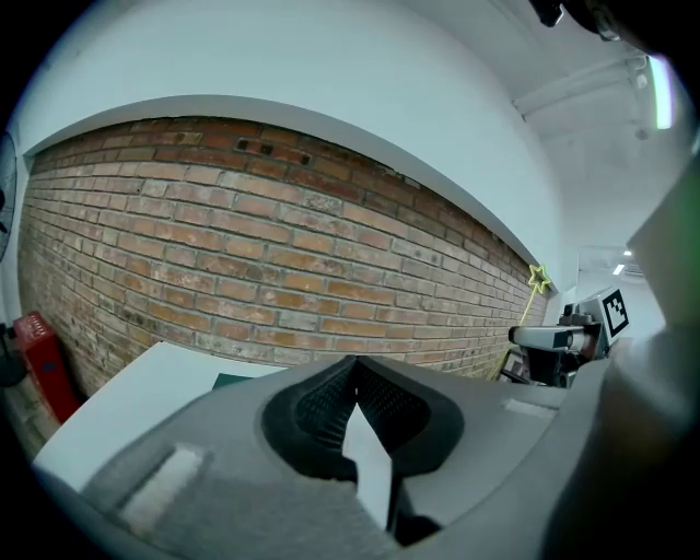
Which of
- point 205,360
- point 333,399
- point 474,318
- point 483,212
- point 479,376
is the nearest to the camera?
point 333,399

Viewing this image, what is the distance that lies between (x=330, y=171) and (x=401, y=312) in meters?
0.51

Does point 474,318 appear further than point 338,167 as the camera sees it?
Yes

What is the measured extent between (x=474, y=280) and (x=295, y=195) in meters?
0.81

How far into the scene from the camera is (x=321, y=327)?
1.556 ft

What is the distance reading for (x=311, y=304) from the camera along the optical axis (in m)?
0.46

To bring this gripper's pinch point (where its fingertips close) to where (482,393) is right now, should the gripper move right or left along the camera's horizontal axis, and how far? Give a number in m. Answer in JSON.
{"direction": "right", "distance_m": 0.039}

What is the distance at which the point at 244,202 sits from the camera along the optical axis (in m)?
0.37

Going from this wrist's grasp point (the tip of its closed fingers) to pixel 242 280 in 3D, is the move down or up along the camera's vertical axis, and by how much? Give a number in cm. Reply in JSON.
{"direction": "up", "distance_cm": 4.7}

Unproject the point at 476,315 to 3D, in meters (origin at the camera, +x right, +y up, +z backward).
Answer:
(0.640, -0.193, -0.718)

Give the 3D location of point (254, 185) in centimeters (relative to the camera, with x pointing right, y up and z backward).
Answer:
(-26.0, 24.9, -37.3)

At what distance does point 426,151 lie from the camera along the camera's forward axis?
366 millimetres

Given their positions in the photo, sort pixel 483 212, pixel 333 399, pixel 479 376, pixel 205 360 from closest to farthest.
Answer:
pixel 333 399 → pixel 205 360 → pixel 483 212 → pixel 479 376

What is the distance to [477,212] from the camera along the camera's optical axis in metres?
0.53

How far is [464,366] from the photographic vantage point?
2.460 feet

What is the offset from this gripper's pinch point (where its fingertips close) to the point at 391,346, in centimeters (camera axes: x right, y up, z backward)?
(13.5, -19.3, -45.1)

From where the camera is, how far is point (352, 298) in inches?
19.51

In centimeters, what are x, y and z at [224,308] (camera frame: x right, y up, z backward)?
(-34.5, -8.5, -38.3)

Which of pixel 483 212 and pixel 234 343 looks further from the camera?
pixel 483 212

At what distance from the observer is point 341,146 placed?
429 millimetres

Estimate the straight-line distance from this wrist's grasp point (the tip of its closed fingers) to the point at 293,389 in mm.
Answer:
60

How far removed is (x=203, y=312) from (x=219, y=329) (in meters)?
0.07

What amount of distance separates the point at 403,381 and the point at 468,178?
2.076 ft

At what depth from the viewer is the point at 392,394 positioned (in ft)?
0.22

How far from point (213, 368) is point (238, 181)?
51.2 centimetres

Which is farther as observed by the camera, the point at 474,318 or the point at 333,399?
the point at 474,318

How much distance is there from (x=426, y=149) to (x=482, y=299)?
2.483ft
